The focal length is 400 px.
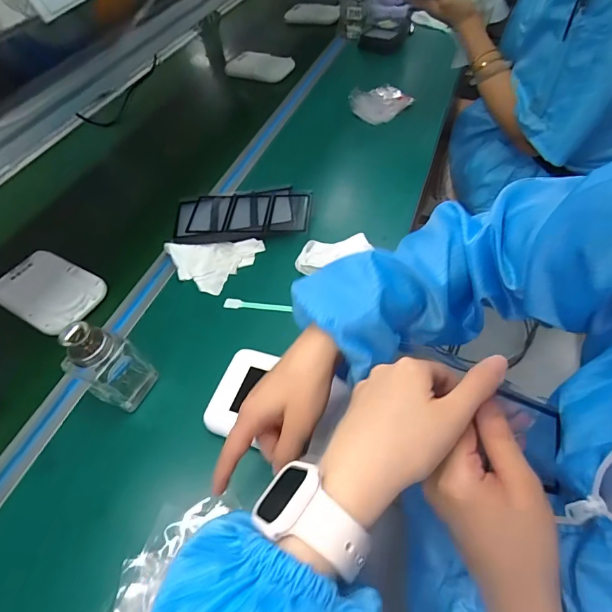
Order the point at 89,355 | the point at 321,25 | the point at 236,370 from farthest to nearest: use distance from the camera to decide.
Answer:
the point at 321,25 > the point at 236,370 > the point at 89,355

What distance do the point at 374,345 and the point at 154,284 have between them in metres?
0.35

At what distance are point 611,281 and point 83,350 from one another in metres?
0.45

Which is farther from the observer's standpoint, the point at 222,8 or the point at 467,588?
the point at 222,8

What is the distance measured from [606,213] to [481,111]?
65.9 centimetres

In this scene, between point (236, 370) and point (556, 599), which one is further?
point (236, 370)

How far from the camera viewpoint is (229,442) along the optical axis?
0.32 metres

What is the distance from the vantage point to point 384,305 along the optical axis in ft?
1.05

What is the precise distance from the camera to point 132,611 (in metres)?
0.33

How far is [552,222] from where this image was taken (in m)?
0.31

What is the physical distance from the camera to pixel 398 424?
23.4 cm

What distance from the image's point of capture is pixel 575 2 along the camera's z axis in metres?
0.49

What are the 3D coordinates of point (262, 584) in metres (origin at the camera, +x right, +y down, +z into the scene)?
(-0.018, 0.116, 0.173)

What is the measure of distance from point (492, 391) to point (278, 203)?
468 mm

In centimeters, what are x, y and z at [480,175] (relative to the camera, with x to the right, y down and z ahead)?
(35.7, -26.8, 79.3)

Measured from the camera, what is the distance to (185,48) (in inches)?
45.10

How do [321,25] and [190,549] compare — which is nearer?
[190,549]

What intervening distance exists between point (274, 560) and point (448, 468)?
0.11 meters

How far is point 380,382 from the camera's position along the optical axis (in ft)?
0.88

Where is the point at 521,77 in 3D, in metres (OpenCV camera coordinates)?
(0.340, -0.361, 0.605)

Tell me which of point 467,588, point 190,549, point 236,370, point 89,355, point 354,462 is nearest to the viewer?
point 190,549

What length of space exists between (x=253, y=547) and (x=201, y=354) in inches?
13.13

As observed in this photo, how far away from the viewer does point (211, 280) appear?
1.836 ft
